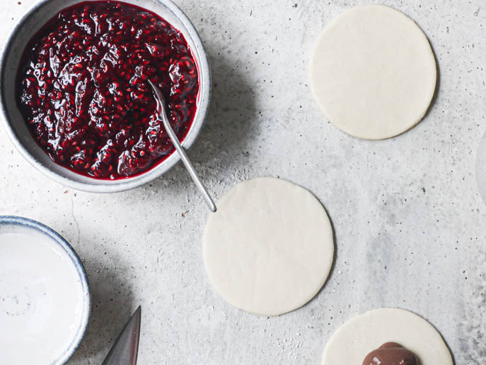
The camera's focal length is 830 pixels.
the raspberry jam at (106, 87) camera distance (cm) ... 45.4
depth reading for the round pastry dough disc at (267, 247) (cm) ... 49.3
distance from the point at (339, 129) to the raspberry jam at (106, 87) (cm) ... 13.9
